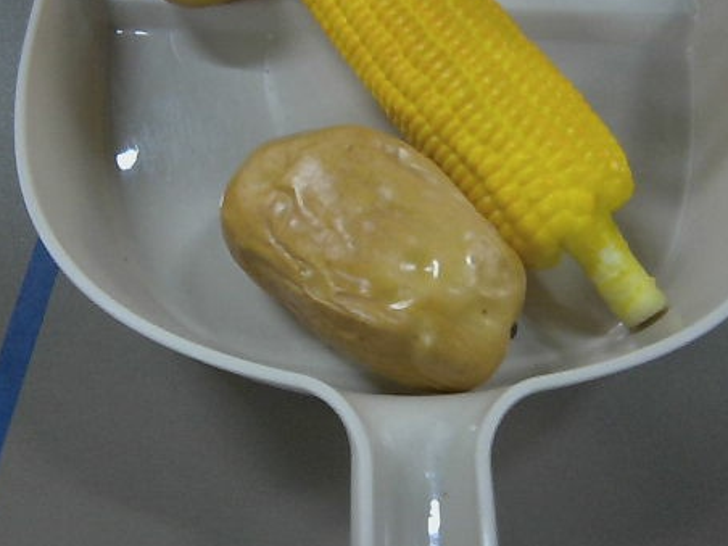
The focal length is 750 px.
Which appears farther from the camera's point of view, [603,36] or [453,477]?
[603,36]

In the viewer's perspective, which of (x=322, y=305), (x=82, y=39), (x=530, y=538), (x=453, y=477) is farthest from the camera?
(x=82, y=39)

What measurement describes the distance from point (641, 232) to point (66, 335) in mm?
189

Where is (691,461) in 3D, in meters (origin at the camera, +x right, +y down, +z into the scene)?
(0.102, 0.058, 0.232)

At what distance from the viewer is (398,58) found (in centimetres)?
21.8

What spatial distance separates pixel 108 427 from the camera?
9.12 inches

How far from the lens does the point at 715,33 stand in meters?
0.258

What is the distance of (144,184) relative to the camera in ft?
0.789

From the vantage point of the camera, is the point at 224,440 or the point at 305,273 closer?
the point at 305,273

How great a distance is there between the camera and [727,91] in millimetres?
248

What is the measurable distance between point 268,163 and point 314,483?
9.7 cm

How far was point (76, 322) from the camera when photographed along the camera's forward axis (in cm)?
24.0

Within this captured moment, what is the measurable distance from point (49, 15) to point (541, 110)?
0.508ft

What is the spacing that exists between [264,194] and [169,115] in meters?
0.065

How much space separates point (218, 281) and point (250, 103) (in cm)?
6.2

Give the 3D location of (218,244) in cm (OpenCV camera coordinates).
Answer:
(-4.5, -0.9, 23.4)

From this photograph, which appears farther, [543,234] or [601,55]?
[601,55]

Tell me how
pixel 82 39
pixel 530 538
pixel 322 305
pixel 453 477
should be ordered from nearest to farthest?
pixel 453 477, pixel 322 305, pixel 530 538, pixel 82 39

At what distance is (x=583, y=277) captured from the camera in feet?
0.762

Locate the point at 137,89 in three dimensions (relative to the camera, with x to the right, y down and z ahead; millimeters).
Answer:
(-75, -61, 249)

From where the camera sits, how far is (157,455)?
23.0cm

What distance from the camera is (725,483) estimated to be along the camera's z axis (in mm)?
230

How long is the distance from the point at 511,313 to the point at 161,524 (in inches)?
4.78
